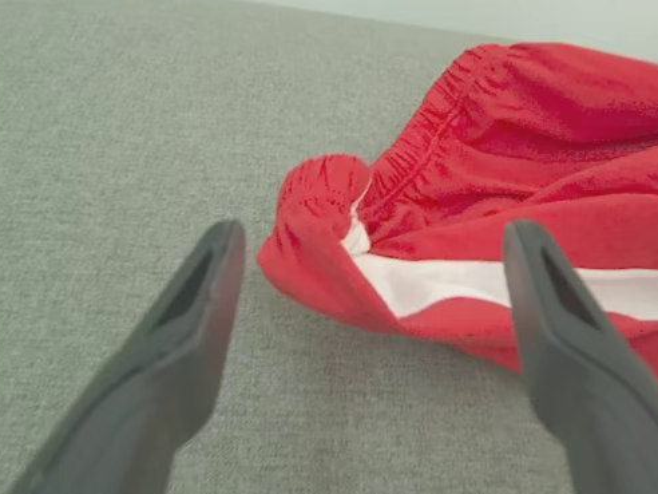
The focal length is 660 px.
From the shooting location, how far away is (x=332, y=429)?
191mm

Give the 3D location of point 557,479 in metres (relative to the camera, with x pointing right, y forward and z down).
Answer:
(0.065, 0.190, 0.067)

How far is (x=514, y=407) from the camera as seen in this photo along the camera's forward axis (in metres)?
0.202

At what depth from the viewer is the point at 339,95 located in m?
0.313

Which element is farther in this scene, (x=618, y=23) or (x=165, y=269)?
(x=618, y=23)

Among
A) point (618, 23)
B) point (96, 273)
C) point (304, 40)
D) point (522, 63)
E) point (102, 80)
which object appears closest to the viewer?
point (96, 273)

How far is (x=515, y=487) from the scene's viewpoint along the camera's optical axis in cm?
18.8

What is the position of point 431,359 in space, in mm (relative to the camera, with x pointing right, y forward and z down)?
(32, 210, 35)

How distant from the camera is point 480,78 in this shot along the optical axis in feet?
0.841

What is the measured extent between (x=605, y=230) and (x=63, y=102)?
0.734 feet

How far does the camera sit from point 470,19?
58.2cm

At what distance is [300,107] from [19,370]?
0.540 ft

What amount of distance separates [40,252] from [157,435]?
16.0 centimetres

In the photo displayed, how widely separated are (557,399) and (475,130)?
0.192m

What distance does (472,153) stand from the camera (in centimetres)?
25.8

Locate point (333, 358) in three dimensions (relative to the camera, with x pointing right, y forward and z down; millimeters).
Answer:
(1, 205, 34)

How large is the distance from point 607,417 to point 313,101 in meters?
0.253

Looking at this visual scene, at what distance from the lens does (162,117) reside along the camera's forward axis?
0.279 metres

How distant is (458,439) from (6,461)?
0.398 ft

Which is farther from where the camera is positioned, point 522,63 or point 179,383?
point 522,63

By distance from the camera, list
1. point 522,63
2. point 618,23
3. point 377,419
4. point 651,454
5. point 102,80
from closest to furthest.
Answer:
point 651,454, point 377,419, point 522,63, point 102,80, point 618,23

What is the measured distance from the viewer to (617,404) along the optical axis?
0.071 m

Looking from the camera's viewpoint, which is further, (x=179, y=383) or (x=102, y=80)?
(x=102, y=80)
